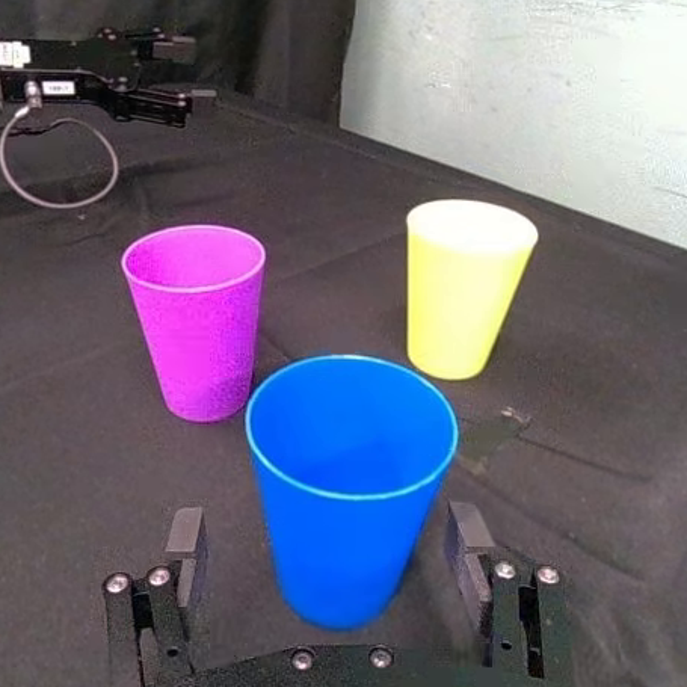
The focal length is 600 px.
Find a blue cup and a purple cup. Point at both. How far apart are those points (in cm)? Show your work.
Blue cup: pixel (351, 464), depth ≈ 23.0 cm
Purple cup: pixel (197, 322), depth ≈ 25.2 cm
Gap in the image plane ≈ 8.4 cm
Depth gap = 25.2 - 23.0 = 2.2 cm
Straight-line distance = √(gap in the image plane² + depth gap²) = √(8.4² + 2.2²) = 8.7 cm
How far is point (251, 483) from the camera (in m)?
0.264
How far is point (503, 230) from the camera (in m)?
0.300
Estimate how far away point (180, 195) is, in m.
0.540
